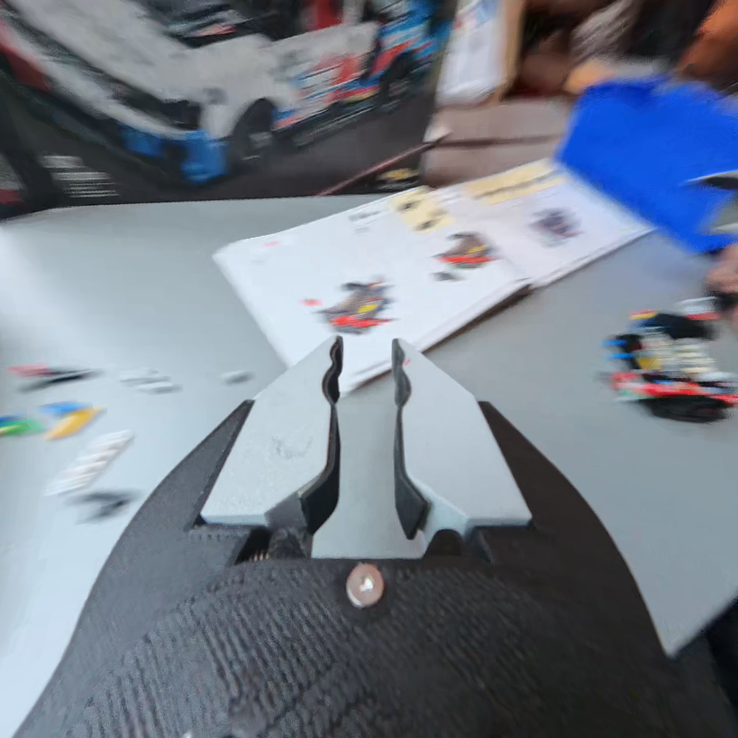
Q: Estimate the extra distance from the camera to point 633,480 compared with point 95,549. In millimetres, please.
A: 64
Q: At what distance from the camera does point 409,424 appear in millimetres?
A: 86
Q: If you stretched a string from the booklet seen at 399,271 straight to point 614,628, how long would it be in millimetres?
A: 300
Q: I'd like to know the distance between point 274,130 and point 68,405. In millimetres, please.
A: 301
Q: Would the booklet seen at 399,271 be more than 400 mm from the camera in this shot?
A: no
Q: State how much farther from the camera point 658,44 is than point 614,628. In millimetres, please.
A: 2050
Q: Point 274,130 vs point 68,405, which is nearer the lens?
A: point 68,405
